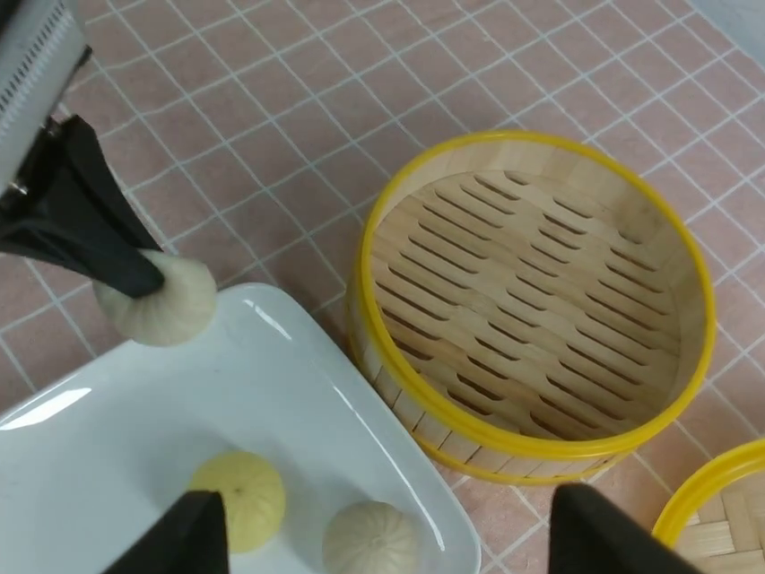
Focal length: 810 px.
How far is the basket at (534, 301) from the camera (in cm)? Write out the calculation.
Real size ≈ 22.4 cm
Opposite edges: (414, 160), (638, 445)
Size in pixels = √((638 − 414)² + (445 − 160)²) = 362 px
Depth = focal length × real size ÷ size in pixels = 810 × 22.4 ÷ 362 = 50.1 cm
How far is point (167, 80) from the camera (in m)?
0.618
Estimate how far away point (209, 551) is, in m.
0.105
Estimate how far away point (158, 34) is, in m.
0.638
